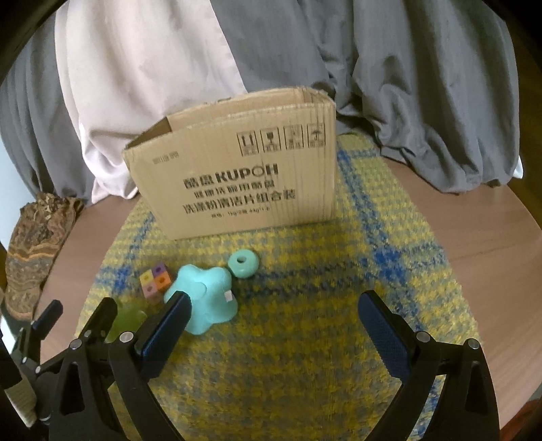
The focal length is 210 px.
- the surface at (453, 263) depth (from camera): 19.3 cm
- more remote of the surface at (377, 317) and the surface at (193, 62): the surface at (193, 62)
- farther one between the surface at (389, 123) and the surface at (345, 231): the surface at (389, 123)
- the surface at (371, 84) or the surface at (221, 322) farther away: the surface at (371, 84)
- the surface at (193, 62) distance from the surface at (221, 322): 45.6 cm
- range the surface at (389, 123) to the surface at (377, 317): 45.2 cm
